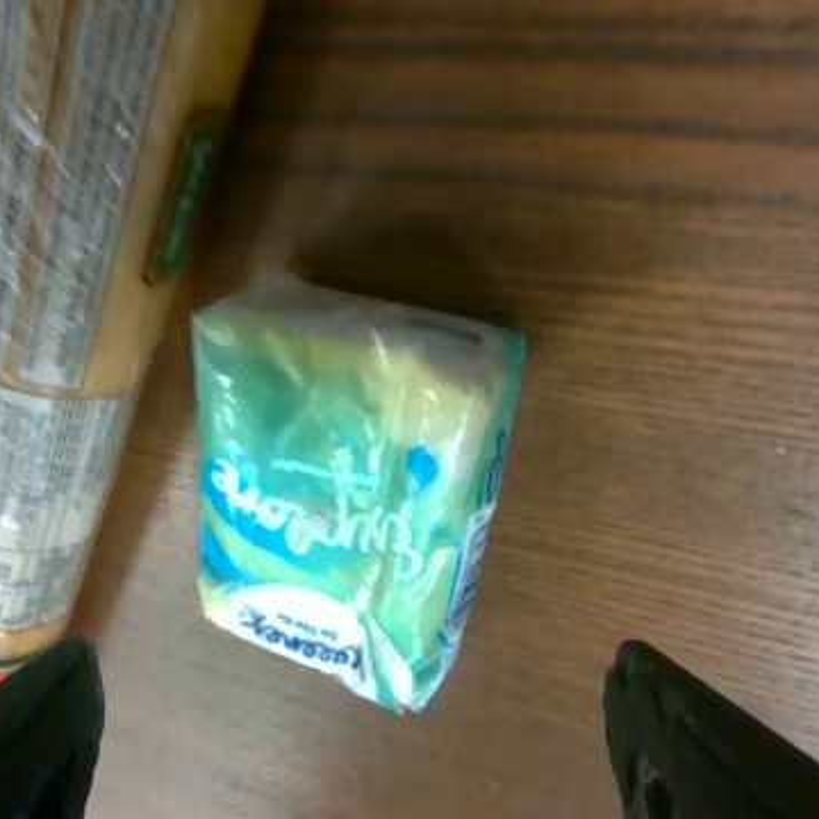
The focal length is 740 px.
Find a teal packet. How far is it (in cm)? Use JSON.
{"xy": [353, 387], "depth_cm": 11.8}
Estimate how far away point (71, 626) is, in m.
0.229
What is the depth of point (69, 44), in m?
0.104
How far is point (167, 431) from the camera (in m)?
0.179
